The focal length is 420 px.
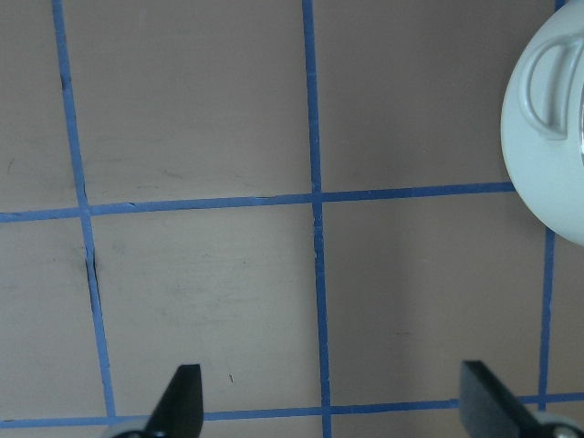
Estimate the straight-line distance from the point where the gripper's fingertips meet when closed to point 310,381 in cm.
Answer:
32.8

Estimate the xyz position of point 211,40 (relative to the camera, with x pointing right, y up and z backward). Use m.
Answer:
(-0.082, 0.172, -0.409)

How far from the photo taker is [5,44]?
410 mm

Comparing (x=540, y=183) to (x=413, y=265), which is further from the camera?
(x=413, y=265)

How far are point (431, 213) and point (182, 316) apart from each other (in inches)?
11.16

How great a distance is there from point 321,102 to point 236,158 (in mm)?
101

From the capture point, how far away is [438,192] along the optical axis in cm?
43.1

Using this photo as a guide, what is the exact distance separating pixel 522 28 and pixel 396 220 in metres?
0.220

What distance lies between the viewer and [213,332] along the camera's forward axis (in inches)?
17.96

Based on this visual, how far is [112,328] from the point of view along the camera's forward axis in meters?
0.456

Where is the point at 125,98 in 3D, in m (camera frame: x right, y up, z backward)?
(-0.169, 0.119, -0.418)

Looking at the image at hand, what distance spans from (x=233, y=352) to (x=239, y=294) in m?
0.067

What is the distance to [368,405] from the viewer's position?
469 millimetres

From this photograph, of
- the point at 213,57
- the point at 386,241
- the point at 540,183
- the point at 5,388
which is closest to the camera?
the point at 540,183

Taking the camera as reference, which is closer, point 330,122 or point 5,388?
point 330,122

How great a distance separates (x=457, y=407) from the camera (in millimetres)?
468

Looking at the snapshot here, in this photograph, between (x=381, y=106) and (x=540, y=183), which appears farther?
(x=381, y=106)

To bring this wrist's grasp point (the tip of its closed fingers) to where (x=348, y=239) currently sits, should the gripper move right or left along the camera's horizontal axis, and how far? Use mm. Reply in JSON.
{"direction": "right", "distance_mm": 42}

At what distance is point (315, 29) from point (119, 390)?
0.434m

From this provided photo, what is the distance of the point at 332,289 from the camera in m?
0.448

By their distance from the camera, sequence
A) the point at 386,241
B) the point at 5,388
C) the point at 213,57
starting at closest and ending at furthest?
the point at 213,57 < the point at 386,241 < the point at 5,388

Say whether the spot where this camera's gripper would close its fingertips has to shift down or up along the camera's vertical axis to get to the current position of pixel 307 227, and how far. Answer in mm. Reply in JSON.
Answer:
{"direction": "up", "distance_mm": 49}

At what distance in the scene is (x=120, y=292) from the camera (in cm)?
45.0

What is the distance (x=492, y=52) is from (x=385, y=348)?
32.0cm

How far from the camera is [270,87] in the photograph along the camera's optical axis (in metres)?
0.416

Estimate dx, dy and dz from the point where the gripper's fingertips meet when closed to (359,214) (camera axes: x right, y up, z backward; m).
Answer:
(0.054, 0.062, -0.275)

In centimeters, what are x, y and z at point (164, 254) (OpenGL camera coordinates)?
(-13.8, -3.8, -44.3)
